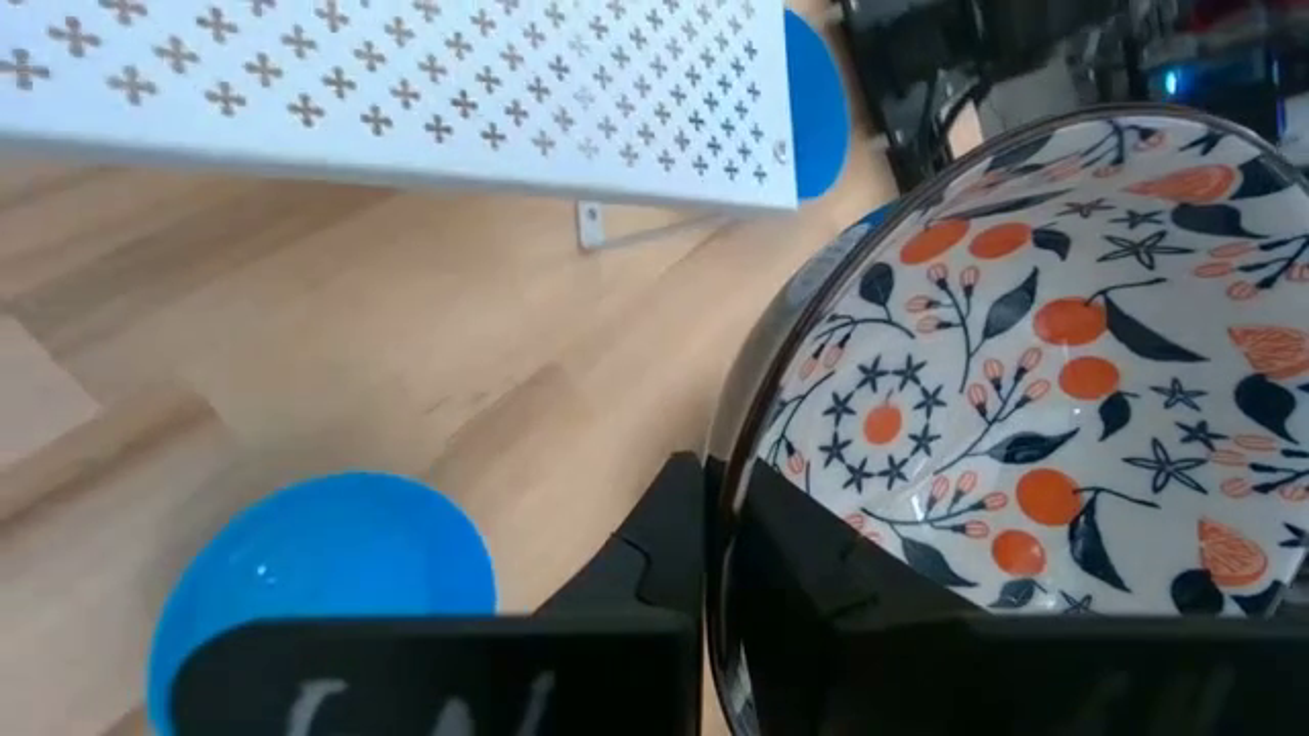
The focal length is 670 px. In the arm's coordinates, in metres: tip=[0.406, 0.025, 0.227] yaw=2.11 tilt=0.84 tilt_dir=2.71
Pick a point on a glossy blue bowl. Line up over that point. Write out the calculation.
Glossy blue bowl: at (356, 544)
Going straight down, the gripper lands at: (319, 454)
Offset right in the image ~ 0.015 m
Offset up in the image ~ -0.039 m
Image right, in the arm's axes = (cos(yaw), sin(yaw)) = (cos(2.11), sin(2.11)) = (-0.513, 0.858)
Image up, in the arm's axes = (-sin(yaw), cos(yaw)) = (-0.858, -0.513)
Move = offset right * image right + offset up * image up = 0.015 * (-0.513, 0.858) + (-0.039) * (-0.858, -0.513) = (0.026, 0.033) m
Target = tip + move = (0.406, 0.025) + (0.026, 0.033) = (0.432, 0.058) m
Distance to move = sqrt(0.026**2 + 0.033**2) = 0.042 m
Lined up already (within 0.02 m)? 0.042 >= 0.02, so no
